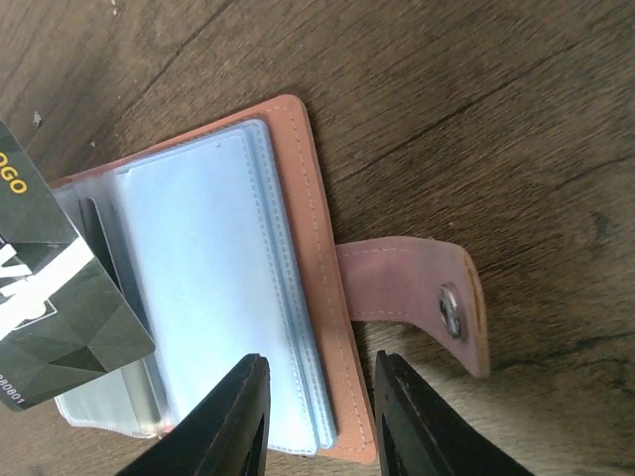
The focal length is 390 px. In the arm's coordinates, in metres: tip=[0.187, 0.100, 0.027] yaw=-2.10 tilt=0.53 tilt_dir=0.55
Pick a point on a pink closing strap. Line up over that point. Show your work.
Pink closing strap: at (395, 277)
Where the gripper would land: (339, 359)
Gap right in the image ≈ 0.014 m
Gap up in the image ≈ 0.024 m
Image right, in the arm's axes = (cos(yaw), sin(yaw)) = (cos(-2.10), sin(-2.10)) = (-0.505, -0.863)
Image up, in the arm's axes = (-sin(yaw), cos(yaw)) = (0.863, -0.505)
Move = gap right × image right + gap up × image up = 0.014 × (-0.505, -0.863) + 0.024 × (0.863, -0.505) = (0.014, -0.024) m
Target = tip + move = (0.187, 0.100) + (0.014, -0.024) = (0.201, 0.076) m
Distance to move = √(0.014² + (-0.024)²) = 0.028 m
Lined up before the move (within 0.02 m)? 0.028 ≥ 0.02, so no
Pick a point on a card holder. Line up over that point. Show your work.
Card holder: at (196, 232)
Where the gripper would land: (339, 359)
Gap right in the image ≈ -0.045 m
Gap up in the image ≈ 0.032 m
Image right, in the arm's axes = (cos(yaw), sin(yaw)) = (cos(-2.10), sin(-2.10)) = (-0.505, -0.863)
Image up, in the arm's axes = (-sin(yaw), cos(yaw)) = (0.863, -0.505)
Move = gap right × image right + gap up × image up = -0.045 × (-0.505, -0.863) + 0.032 × (0.863, -0.505) = (0.050, 0.023) m
Target = tip + move = (0.187, 0.100) + (0.050, 0.023) = (0.237, 0.123) m
Distance to move = √(0.050² + 0.023²) = 0.055 m
Lined up before the move (within 0.02 m)? 0.055 ≥ 0.02, so no
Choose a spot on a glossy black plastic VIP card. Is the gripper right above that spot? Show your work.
Glossy black plastic VIP card: at (69, 327)
Where the gripper would land: (339, 359)
Gap right in the image ≈ -0.085 m
Gap up in the image ≈ 0.000 m
Image right, in the arm's axes = (cos(yaw), sin(yaw)) = (cos(-2.10), sin(-2.10)) = (-0.505, -0.863)
Image up, in the arm's axes = (-sin(yaw), cos(yaw)) = (0.863, -0.505)
Move = gap right × image right + gap up × image up = -0.085 × (-0.505, -0.863) + 0.000 × (0.863, -0.505) = (0.043, 0.073) m
Target = tip + move = (0.187, 0.100) + (0.043, 0.073) = (0.230, 0.173) m
Distance to move = √(0.043² + 0.073²) = 0.085 m
Lined up (within 0.02 m)? 0.085 ≥ 0.02, so no
